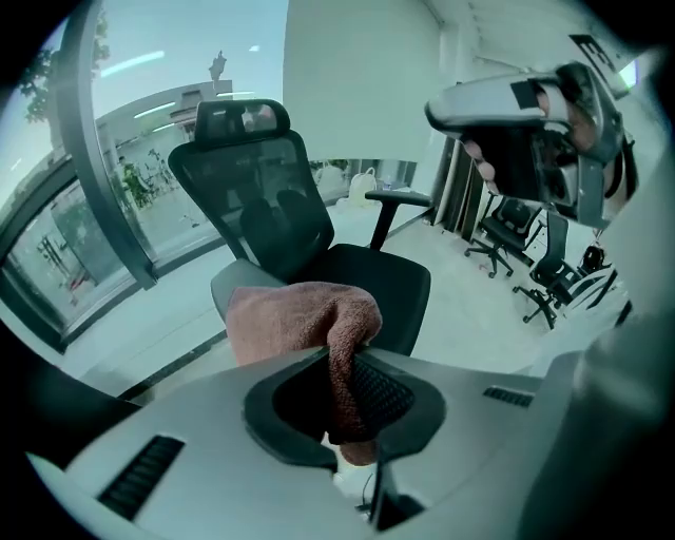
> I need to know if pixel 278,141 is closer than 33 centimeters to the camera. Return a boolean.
false
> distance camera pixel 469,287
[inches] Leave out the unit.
47.0
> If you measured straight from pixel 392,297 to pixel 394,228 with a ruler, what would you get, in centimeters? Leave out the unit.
127.9
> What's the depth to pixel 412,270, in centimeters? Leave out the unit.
60.1
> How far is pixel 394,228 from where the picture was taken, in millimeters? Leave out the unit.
1605
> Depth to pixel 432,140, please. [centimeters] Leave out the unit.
139.8
